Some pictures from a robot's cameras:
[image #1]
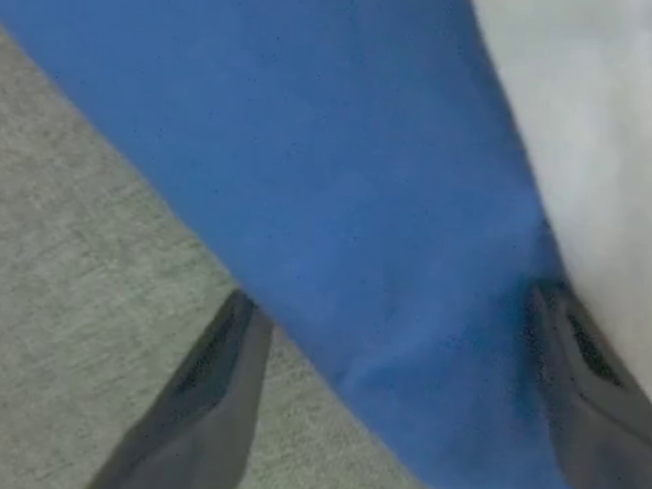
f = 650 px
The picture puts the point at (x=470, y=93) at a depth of 3.5 in.
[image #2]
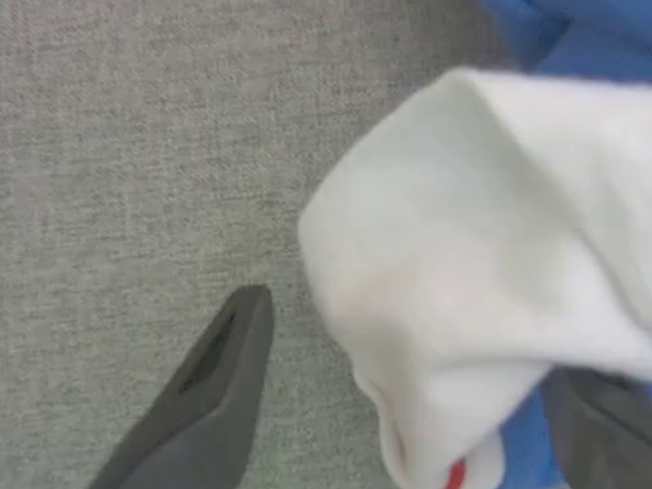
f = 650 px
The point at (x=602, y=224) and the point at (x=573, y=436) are 1.2 in apart.
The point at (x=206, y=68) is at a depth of 5.4 in.
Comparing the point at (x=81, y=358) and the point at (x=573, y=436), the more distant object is the point at (x=81, y=358).
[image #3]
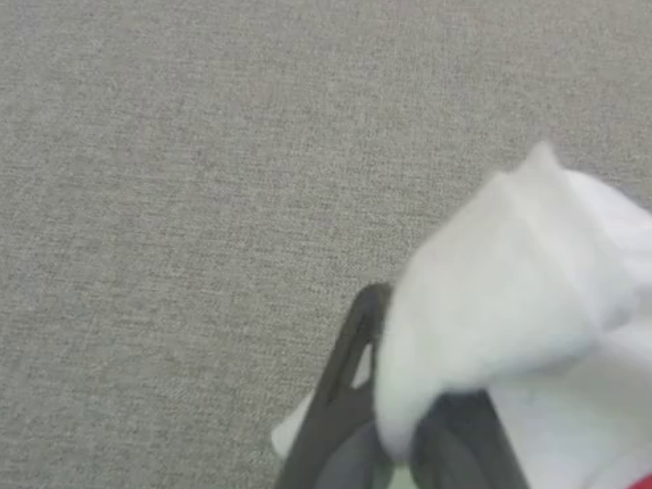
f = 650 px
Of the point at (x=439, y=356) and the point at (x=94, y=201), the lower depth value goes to the point at (x=439, y=356).
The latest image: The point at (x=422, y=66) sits 9.8 in from the camera.
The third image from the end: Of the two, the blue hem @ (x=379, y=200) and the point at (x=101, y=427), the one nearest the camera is the blue hem @ (x=379, y=200).
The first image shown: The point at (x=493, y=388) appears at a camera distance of 4.0 in.
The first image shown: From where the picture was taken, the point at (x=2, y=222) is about 4.2 in away.
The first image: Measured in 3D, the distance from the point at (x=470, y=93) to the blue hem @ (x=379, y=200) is 0.8 in.
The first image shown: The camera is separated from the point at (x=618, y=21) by 3.3 in.
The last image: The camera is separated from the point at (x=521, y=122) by 8.8 in.
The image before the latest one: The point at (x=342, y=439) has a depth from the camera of 4.9 in.
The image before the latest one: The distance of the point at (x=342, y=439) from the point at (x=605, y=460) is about 2.3 in.
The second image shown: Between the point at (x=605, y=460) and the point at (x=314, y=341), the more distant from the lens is the point at (x=314, y=341).
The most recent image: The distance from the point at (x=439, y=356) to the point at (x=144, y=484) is 3.8 in.
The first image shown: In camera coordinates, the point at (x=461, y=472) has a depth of 4.2 in.
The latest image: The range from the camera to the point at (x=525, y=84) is 9.5 in.
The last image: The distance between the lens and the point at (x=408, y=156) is 8.4 in.
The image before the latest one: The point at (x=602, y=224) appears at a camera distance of 2.9 in.
